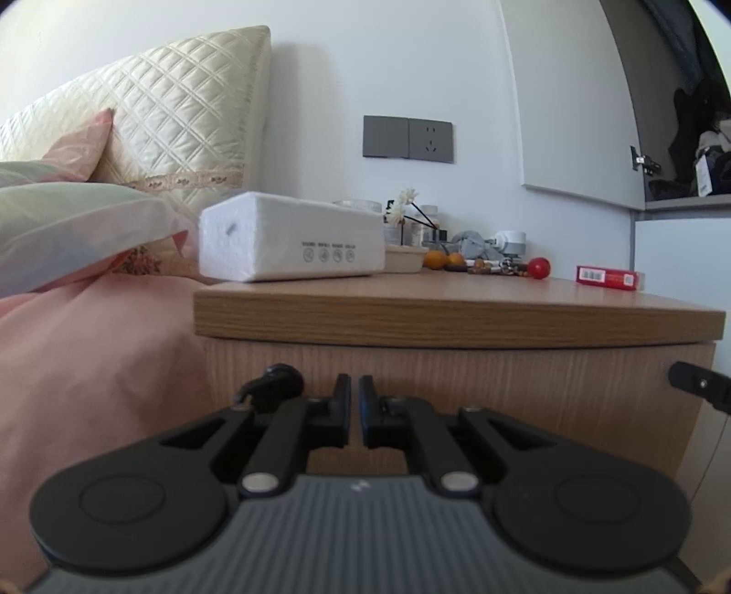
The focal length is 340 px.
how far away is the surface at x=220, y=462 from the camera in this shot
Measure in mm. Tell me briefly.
The estimated depth of the surface at x=220, y=462 from the camera is 66 millimetres.
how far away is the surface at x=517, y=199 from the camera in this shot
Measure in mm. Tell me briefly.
The estimated depth of the surface at x=517, y=199 from the camera is 591 millimetres.
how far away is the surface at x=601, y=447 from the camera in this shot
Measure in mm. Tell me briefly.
The estimated depth of the surface at x=601, y=447 from the camera is 176 millimetres.
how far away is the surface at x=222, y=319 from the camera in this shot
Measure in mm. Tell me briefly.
The estimated depth of the surface at x=222, y=319 from the camera is 164 millimetres.
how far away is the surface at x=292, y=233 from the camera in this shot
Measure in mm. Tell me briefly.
The estimated depth of the surface at x=292, y=233 from the camera is 215 millimetres.
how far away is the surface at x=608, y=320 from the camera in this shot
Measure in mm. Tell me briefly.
The estimated depth of the surface at x=608, y=320 from the camera is 159 millimetres.
